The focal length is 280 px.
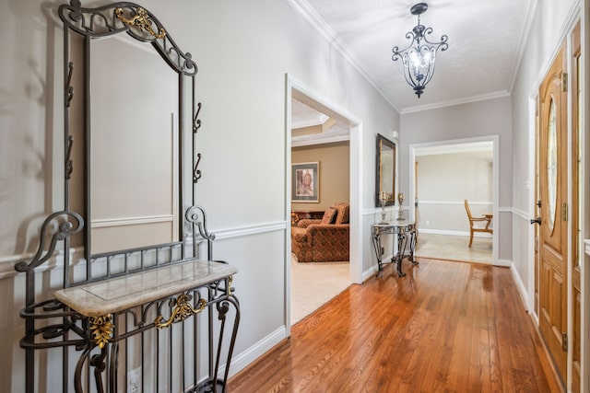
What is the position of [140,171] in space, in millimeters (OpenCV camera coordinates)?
(-704, -113, 1282)

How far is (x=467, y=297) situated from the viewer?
3.04 m

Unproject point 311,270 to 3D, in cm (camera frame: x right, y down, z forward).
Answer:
(24, 112, 425)

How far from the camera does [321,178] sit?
22.0 feet

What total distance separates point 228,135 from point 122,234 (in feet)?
2.62

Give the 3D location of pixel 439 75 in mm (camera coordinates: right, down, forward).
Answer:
(1902, -1605, 3709)

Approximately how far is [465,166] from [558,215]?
666 centimetres

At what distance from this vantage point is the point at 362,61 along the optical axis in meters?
3.30

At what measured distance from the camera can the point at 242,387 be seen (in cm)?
163

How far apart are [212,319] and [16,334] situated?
2.68ft

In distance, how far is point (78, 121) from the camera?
109cm

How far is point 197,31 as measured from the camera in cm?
153

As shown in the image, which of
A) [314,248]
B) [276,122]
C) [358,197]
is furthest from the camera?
[314,248]

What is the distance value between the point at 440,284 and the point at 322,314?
1.75 m

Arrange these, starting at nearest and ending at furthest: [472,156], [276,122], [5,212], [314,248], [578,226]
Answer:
[5,212]
[578,226]
[276,122]
[314,248]
[472,156]

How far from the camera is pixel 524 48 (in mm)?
2934

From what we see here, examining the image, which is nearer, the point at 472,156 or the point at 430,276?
the point at 430,276

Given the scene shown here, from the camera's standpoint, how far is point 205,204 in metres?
1.57

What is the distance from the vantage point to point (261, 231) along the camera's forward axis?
1939mm

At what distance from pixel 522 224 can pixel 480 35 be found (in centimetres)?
210

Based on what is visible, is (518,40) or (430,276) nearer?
(518,40)

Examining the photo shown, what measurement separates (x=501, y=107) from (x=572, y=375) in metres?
4.15

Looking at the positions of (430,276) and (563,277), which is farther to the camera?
(430,276)
